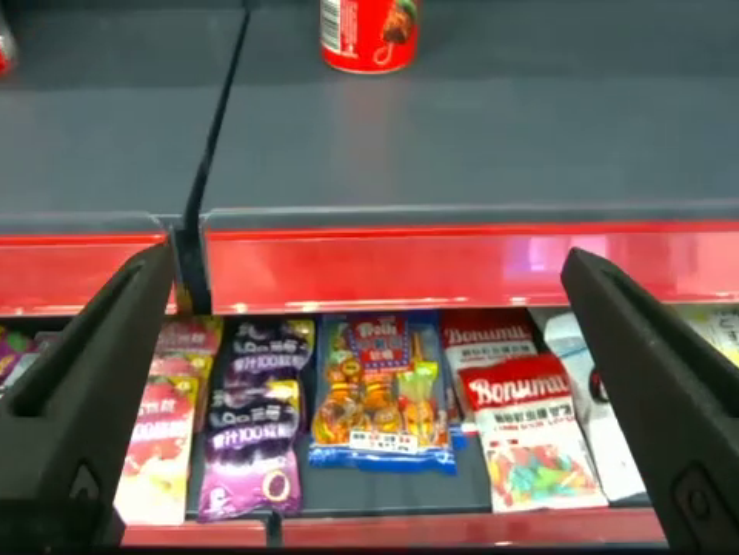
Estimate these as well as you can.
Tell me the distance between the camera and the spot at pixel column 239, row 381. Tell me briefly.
Roughly 61.4 centimeters.
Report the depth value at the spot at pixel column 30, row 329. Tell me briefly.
Estimated at 66.8 centimeters.
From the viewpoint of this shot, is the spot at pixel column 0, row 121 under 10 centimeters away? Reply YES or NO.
NO
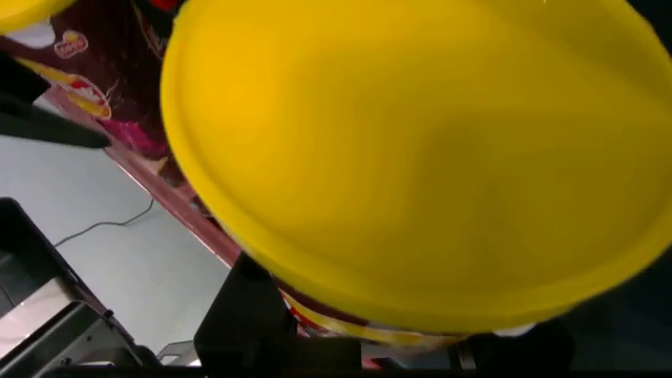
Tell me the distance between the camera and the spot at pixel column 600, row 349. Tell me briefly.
Roughly 23.6 centimeters.
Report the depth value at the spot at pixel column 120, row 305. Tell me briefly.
Estimated at 131.6 centimeters.
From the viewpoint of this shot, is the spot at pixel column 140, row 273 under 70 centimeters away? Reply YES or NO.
NO
